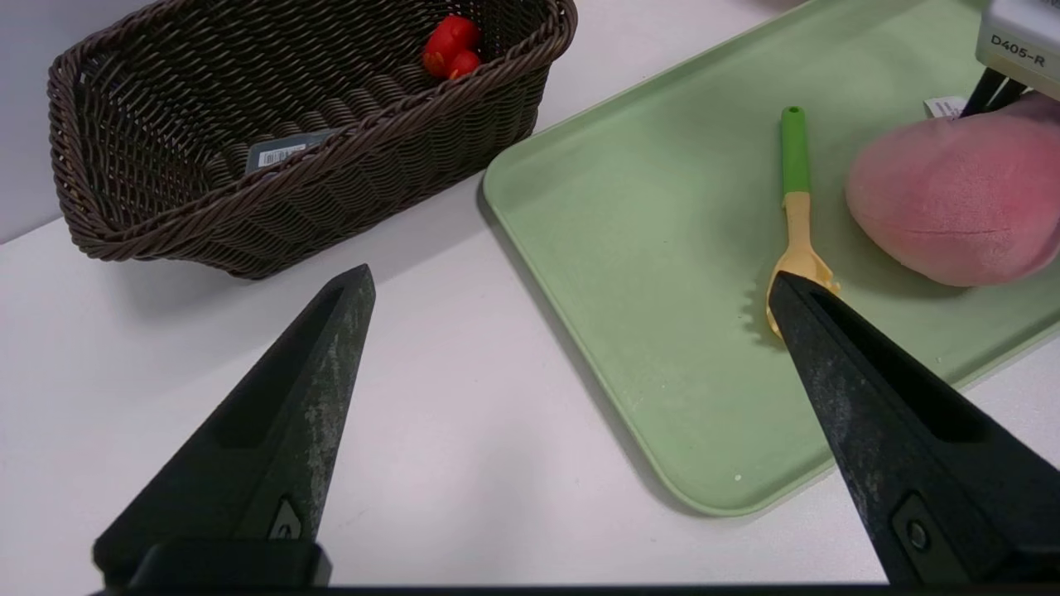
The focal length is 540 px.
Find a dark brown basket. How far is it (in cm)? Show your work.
Location: (248, 224)
Edges: (49, 139), (522, 139)
Size in the image = 522 − 49 = 473 px
Physical size ≈ 28.0 cm
Distance from the camera = focal length × physical size / size in the image = 540 × 28.0 / 473 = 32.0 cm
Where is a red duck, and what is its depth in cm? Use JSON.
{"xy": [449, 45], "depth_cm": 37.8}
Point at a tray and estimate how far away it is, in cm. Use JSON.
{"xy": [646, 249], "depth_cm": 32.7}
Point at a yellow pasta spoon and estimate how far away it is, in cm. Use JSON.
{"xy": [797, 206], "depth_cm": 30.9}
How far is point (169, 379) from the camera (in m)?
0.34
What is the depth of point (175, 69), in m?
0.37
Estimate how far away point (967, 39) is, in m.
0.37
